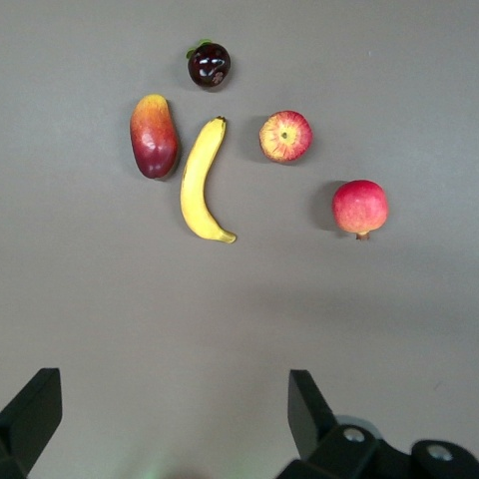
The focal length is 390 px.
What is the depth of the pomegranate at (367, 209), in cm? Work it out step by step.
Actual size ≈ 7.6 cm
Endpoints: (331, 209), (388, 209)
Size in the image = 388 - 331 = 57 px
Depth = focal length × actual size / size in the image = 390 × 7.6 / 57 = 52.0 cm
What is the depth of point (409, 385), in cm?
63.8
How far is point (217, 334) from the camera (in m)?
0.655
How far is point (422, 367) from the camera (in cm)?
63.1
